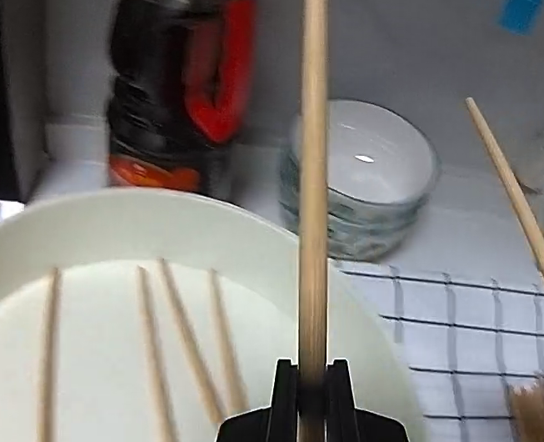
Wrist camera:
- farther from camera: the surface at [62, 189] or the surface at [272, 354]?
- Probably the surface at [62, 189].
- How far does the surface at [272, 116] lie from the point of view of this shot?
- Maybe 17.3 inches.
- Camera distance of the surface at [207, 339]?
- 12.5 inches from the camera.
